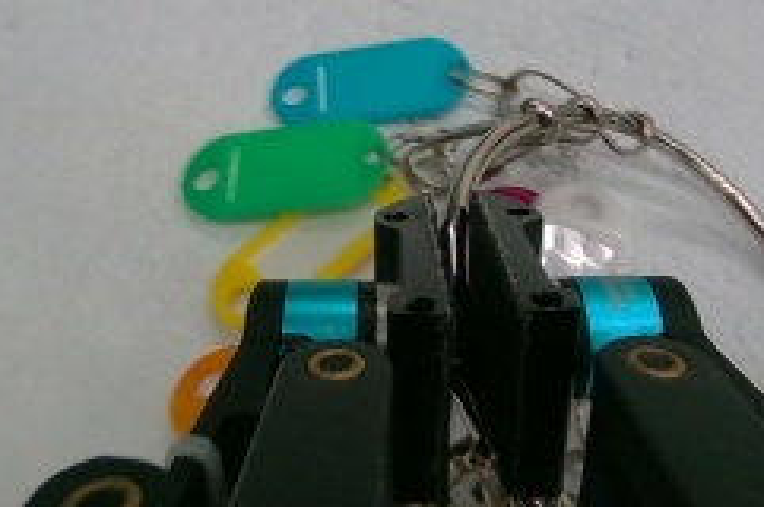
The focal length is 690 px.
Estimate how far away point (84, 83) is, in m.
0.173
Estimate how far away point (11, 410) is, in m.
0.136
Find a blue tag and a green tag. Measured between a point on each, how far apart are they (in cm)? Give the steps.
Blue tag: pixel (372, 80), depth ≈ 16.6 cm
Green tag: pixel (286, 169), depth ≈ 15.3 cm
Offset in the image plane ≈ 2.9 cm
Depth offset = 16.6 − 15.3 = 1.3 cm
Straight-line distance = √(offset in the image plane² + depth offset²) = √(2.9² + 1.3²) = 3.2 cm
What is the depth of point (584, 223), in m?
0.146
